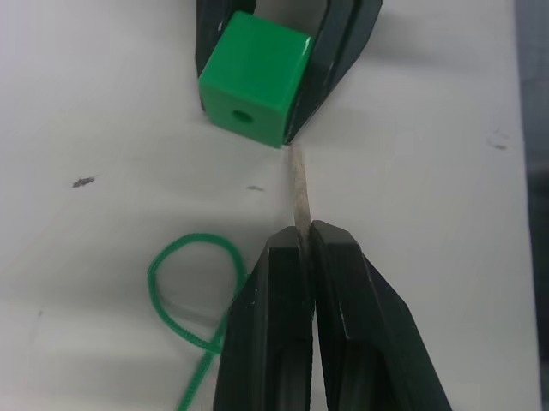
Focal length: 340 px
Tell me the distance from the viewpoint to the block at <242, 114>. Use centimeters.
Roughly 11.4 centimeters.
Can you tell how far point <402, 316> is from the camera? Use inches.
It's 2.5 inches away.
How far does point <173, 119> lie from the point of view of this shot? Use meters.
Approximately 0.133 meters.
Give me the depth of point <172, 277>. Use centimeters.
The depth is 11.6 centimeters.
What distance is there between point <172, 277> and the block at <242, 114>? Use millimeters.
I'd say 61 millimeters.
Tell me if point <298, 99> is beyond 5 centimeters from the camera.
Yes
